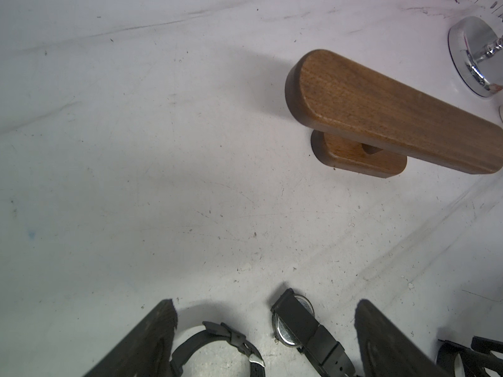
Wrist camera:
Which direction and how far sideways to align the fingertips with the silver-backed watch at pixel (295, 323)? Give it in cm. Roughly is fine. 3 cm to the right
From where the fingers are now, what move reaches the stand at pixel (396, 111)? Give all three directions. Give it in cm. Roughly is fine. 10 cm to the right, 6 cm up, 11 cm forward
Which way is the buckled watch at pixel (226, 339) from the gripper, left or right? Left
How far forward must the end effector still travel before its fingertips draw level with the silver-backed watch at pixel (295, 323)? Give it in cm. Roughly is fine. 5 cm
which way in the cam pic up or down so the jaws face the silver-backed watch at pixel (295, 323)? Down
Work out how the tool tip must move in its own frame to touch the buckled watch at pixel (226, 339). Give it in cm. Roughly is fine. 2 cm to the left, 7 cm down, 3 cm forward
